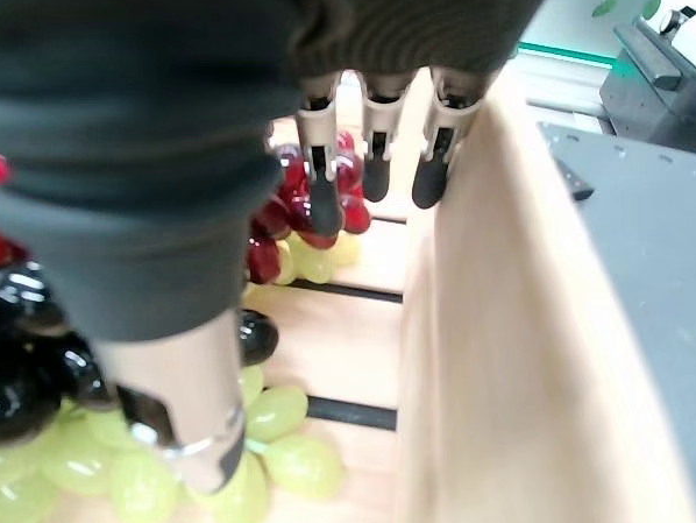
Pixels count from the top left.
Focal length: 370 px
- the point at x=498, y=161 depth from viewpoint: 4.4 inches
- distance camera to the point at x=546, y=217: 3.5 inches
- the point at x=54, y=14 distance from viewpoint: 1.5 inches
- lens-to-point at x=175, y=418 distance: 2.7 inches
